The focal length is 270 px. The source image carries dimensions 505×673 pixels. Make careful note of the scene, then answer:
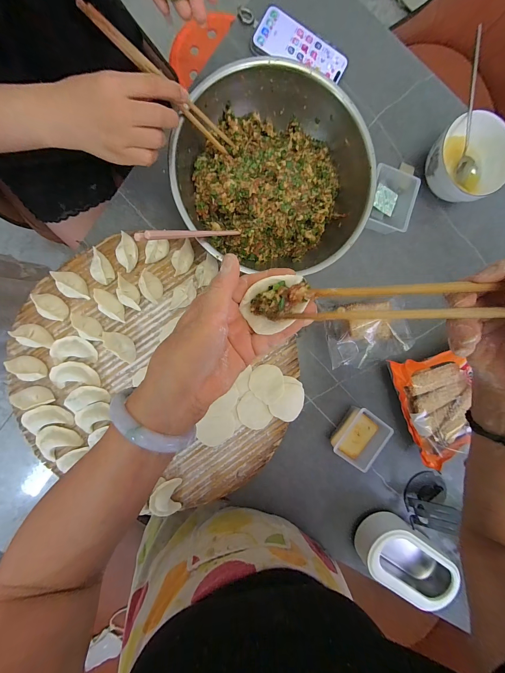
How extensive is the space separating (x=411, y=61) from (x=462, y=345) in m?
0.55

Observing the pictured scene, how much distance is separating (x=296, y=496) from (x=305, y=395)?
18.3 cm

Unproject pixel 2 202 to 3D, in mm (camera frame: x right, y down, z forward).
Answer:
(-559, -300, 602)

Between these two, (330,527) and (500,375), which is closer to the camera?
(500,375)

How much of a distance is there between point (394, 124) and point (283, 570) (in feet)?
2.29

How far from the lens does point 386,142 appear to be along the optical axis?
1.526 ft

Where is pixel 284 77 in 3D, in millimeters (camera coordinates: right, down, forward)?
(42, -340, 353)

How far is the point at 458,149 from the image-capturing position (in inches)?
17.52

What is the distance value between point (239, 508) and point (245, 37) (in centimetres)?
77.0

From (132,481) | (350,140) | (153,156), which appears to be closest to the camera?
(132,481)

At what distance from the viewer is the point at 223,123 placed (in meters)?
0.39

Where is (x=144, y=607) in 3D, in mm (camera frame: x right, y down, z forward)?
(-144, 363, 360)

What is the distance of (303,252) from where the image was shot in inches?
16.76

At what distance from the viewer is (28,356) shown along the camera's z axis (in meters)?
0.39

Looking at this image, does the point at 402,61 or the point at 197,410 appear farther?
the point at 402,61

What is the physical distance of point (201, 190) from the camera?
38.6 centimetres

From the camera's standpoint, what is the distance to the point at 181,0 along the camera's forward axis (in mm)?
270

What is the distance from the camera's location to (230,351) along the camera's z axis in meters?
0.23

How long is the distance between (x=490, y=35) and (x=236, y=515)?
49.23 inches

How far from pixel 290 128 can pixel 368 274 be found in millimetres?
260

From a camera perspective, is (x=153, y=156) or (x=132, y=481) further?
(x=153, y=156)

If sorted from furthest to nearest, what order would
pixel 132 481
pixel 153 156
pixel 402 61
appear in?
pixel 402 61 > pixel 153 156 > pixel 132 481

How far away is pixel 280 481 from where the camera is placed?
47.8 centimetres
